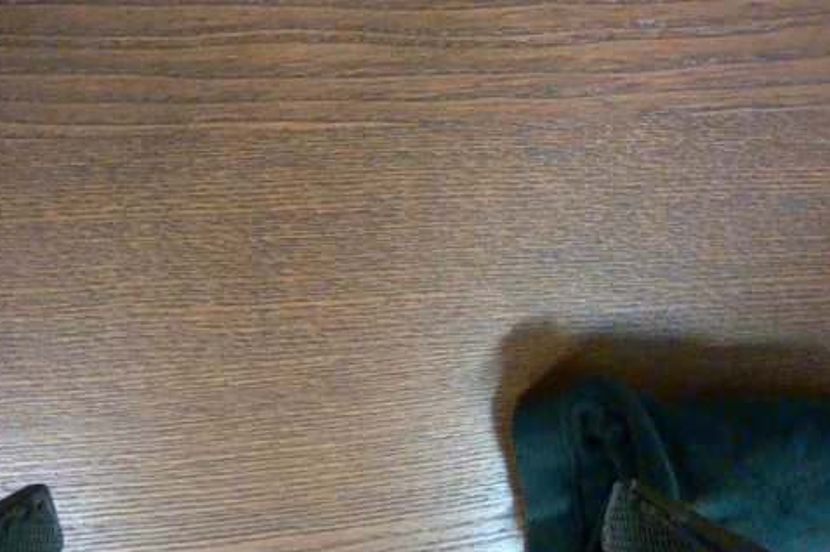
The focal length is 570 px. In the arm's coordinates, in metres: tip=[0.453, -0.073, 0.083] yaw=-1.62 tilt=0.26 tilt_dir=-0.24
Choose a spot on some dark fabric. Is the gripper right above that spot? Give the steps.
Dark fabric: pixel (773, 462)
Where the gripper would land: (321, 362)
Gap right in the image: about 0.154 m
Gap up in the image: about -0.034 m
Image right, in the arm's axes = (cos(yaw), sin(yaw)) = (cos(-1.62), sin(-1.62)) = (-0.049, -0.999)
Image up, in the arm's axes = (-sin(yaw), cos(yaw)) = (0.999, -0.049)
Move = gap right * image right + gap up * image up = 0.154 * (-0.049, -0.999) + (-0.034) * (0.999, -0.049) = (-0.042, -0.152) m
New position = tip + move = (0.453, -0.073) + (-0.042, -0.152) = (0.411, -0.225) m
Length of the move = sqrt((-0.042)^2 + (-0.152)^2) = 0.158 m
Lined up (within 0.02 m)? 0.158 >= 0.02, so no
